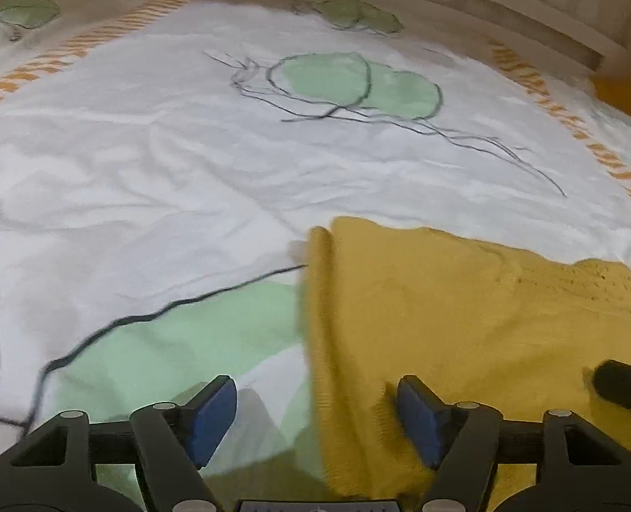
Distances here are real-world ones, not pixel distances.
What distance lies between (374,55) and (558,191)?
41.3 cm

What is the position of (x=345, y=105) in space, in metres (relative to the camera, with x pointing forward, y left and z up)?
(0.442, -0.032, 0.166)

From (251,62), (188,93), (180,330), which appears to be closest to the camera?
(180,330)

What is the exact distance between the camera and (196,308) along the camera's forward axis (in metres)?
0.18

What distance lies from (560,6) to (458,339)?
1.39m

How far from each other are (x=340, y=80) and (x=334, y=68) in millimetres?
49

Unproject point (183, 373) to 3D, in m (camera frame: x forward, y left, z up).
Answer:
(0.157, 0.053, -0.046)

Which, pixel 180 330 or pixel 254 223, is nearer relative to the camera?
pixel 180 330

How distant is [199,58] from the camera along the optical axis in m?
0.51

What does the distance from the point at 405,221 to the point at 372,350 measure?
0.461 ft

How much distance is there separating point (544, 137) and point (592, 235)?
0.24 meters

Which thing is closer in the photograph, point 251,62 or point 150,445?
point 150,445

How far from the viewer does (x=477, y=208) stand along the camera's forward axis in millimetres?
315

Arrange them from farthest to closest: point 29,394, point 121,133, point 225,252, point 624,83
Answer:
1. point 624,83
2. point 121,133
3. point 225,252
4. point 29,394

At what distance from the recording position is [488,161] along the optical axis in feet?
1.28

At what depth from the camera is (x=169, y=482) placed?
6.5 cm

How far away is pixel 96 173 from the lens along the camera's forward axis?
0.25m

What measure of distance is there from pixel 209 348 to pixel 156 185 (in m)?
0.13

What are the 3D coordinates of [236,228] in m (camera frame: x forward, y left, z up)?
(0.238, 0.045, 0.016)

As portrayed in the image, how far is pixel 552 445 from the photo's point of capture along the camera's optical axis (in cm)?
7.3

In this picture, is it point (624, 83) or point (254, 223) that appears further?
point (624, 83)

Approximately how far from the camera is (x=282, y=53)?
580 mm

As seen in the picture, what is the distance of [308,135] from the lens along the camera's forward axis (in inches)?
14.45
